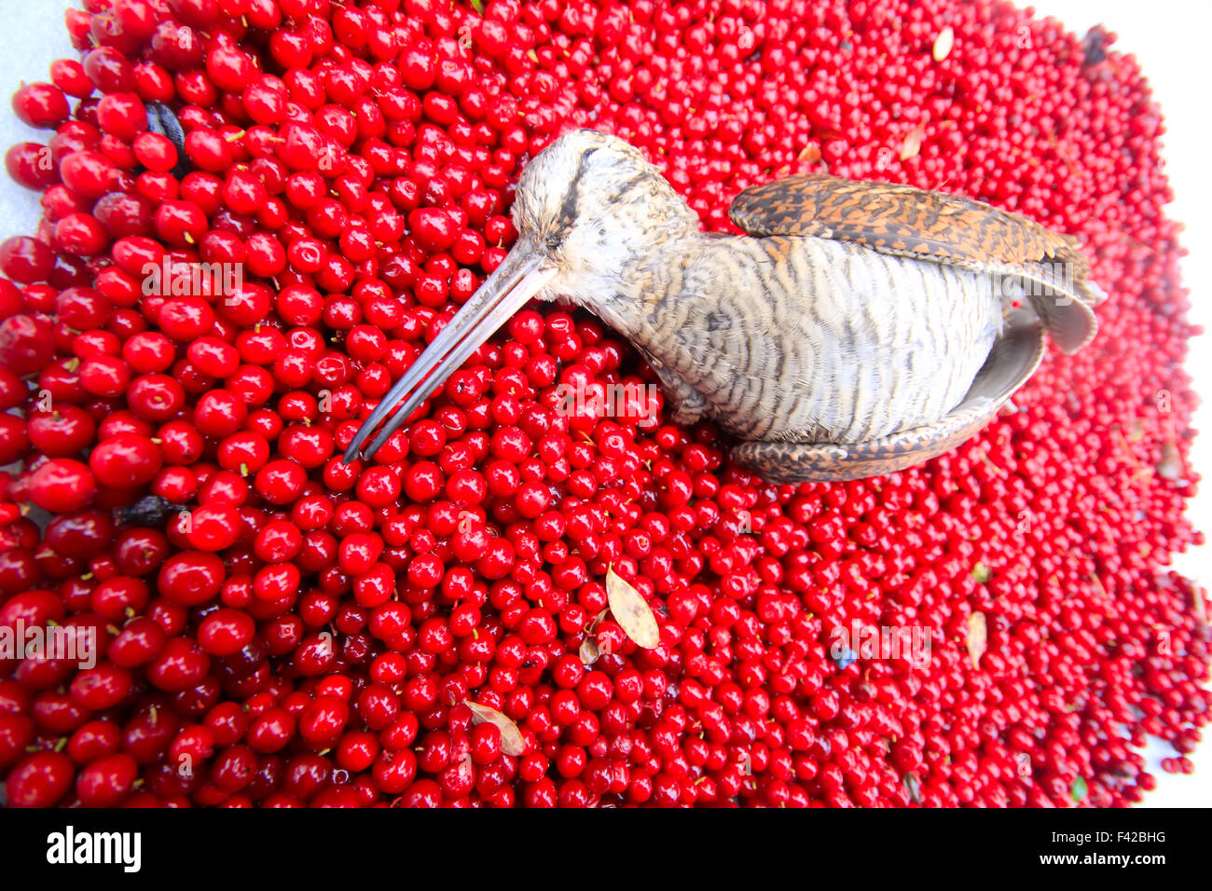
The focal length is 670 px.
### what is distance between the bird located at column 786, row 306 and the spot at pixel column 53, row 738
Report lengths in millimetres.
222mm

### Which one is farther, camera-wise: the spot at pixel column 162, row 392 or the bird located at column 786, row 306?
the bird located at column 786, row 306

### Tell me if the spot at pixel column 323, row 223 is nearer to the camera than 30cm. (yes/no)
yes

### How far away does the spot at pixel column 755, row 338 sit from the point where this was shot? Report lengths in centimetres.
21.9cm

